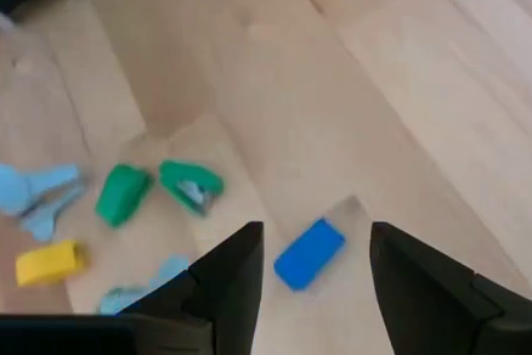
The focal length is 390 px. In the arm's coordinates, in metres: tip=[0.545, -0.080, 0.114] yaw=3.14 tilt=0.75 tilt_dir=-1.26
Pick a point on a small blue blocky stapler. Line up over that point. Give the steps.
Small blue blocky stapler: pixel (310, 253)
Spot straight below the gripper: (358, 276)
Offset right in the picture ≈ -0.022 m
Offset up in the picture ≈ 0.010 m
Picture right, in the arm's axes = (cos(yaw), sin(yaw)) = (cos(3.14), sin(3.14)) = (-1.000, 0.002)
Picture up, in the arm's axes = (-sin(yaw), cos(yaw)) = (-0.002, -1.000)
Move = offset right × picture right + offset up × picture up = -0.022 × (-1.000, 0.002) + 0.010 × (-0.002, -1.000) = (0.022, -0.010) m
Goal = tip + move = (0.545, -0.080) + (0.022, -0.010) = (0.567, -0.090) m
Distance to move = √(0.022² + (-0.010)²) = 0.024 m
Lined up before moving (within 0.02 m)? 0.024 ≥ 0.02, so no
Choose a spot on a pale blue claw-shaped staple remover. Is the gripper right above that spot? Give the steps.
Pale blue claw-shaped staple remover: pixel (24, 186)
Spot straight below the gripper: (358, 276)
Offset right in the picture ≈ -0.193 m
Offset up in the picture ≈ 0.055 m
Picture right, in the arm's axes = (cos(yaw), sin(yaw)) = (cos(3.14), sin(3.14)) = (-1.000, 0.002)
Picture up, in the arm's axes = (-sin(yaw), cos(yaw)) = (-0.002, -1.000)
Move = offset right × picture right + offset up × picture up = -0.193 × (-1.000, 0.002) + 0.055 × (-0.002, -1.000) = (0.193, -0.055) m
Goal = tip + move = (0.545, -0.080) + (0.193, -0.055) = (0.738, -0.135) m
Distance to move = √(0.193² + (-0.055)²) = 0.201 m
Lined up (within 0.02 m)? 0.201 ≥ 0.02, so no
